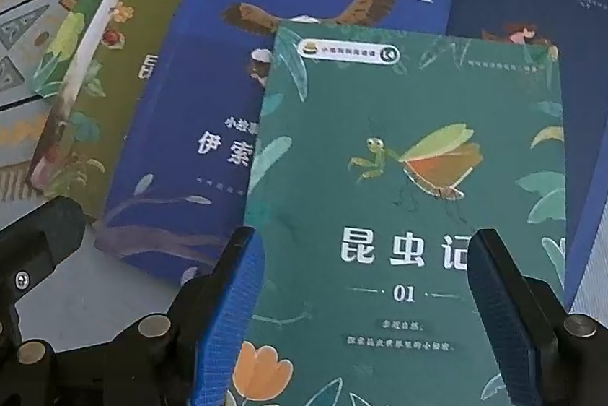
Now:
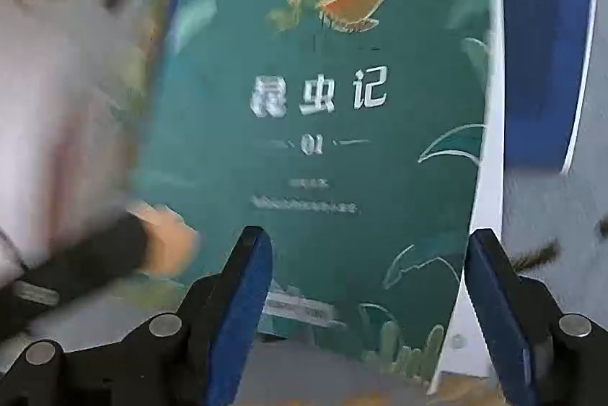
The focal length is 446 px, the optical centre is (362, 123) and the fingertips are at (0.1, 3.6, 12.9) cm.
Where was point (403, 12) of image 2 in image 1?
[487, 192]
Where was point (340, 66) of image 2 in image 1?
[429, 227]
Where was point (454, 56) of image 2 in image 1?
[536, 248]
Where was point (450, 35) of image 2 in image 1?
[531, 229]
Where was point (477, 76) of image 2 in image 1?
[555, 271]
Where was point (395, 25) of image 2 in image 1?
[480, 203]
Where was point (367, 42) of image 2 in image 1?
[454, 211]
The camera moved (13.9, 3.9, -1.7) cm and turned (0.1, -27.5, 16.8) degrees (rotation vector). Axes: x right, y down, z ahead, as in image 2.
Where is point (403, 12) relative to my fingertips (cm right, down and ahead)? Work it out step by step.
In image 1: (487, 192)
Lens distortion: small
Corrected for the turn = (487, 192) rotated by (-0.1, 27.5, -16.8) degrees = (800, 125)
Parallax in x = 800 - 403 = 397 px
Pixels from centre = 800 - 362 = 438 px
Depth = (focal length × move right - pixels from centre × move ahead) / parallax = (446 × 13.9 - 438 × (-1.7)) / 397 = (6199.4 - (-744.6)) / 397 = 6944 / 397 = 17.5 cm
Right of the camera ≈ 1.7 cm
Down from the camera ≈ -4.5 cm
From the fingertips = (right, down, depth) - fingertips = (1.7, -4.5, 17.5) - (0.1, 3.6, 12.9) = (1.6, -8.1, 4.6) cm
Between the fingers? no
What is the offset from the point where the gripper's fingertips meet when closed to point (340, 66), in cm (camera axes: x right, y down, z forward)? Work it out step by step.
In image 1: (429, 227)
Lens distortion: small
Corrected for the turn = (429, 227) rotated by (-0.1, 27.5, -16.8) degrees = (721, 187)
Parallax in x = 721 - 340 = 381 px
Pixels from centre = 721 - 362 = 359 px
Depth = (focal length × move right - pixels from centre × move ahead) / parallax = (446 × 13.9 - 359 × (-1.7)) / 381 = (6199.4 - (-610.3)) / 381 = 6809.7 / 381 = 17.9 cm
Right of the camera = (x - centre x) × depth / focal length = (340 - 362) × 17.9 / 446 = -0.9 cm
Down from the camera = (y - centre y) × depth / focal length = (66 - 123) × 17.9 / 446 = -2.3 cm
From the fingertips = (right, down, depth) - fingertips = (-0.9, -2.3, 17.9) - (0.1, 3.6, 12.9) = (-1.0, -5.9, 5.0) cm
Between the fingers? no
